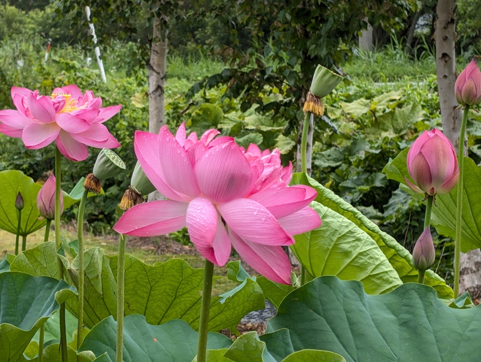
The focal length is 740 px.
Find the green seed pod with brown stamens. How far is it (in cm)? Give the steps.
Position in the image: (140, 182)
Edge pixels: (135, 164), (146, 194)
Size in pixels = √((146 − 135)² + (194 − 164)²) = 32 px
True size ≈ 4.1 cm
Depth = focal length × true size / size in pixels = 740 × 4.1 / 32 = 94.8 cm
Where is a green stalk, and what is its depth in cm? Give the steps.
Position in the image: (459, 205)
Edge pixels: (455, 297), (465, 107)
Size in pixels = √((465 − 455)² + (297 − 107)²) = 190 px
True size ≈ 31.8 cm
Depth = focal length × true size / size in pixels = 740 × 31.8 / 190 = 123.9 cm
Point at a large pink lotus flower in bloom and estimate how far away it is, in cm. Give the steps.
Position in the image: (221, 199)
Edge pixels: (135, 152), (314, 228)
Size in pixels = √((314 − 135)² + (228 − 152)²) = 194 px
True size ≈ 23.2 cm
Depth = focal length × true size / size in pixels = 740 × 23.2 / 194 = 88.5 cm
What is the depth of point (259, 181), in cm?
92.0
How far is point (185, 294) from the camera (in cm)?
124.2
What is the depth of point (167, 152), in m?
0.888
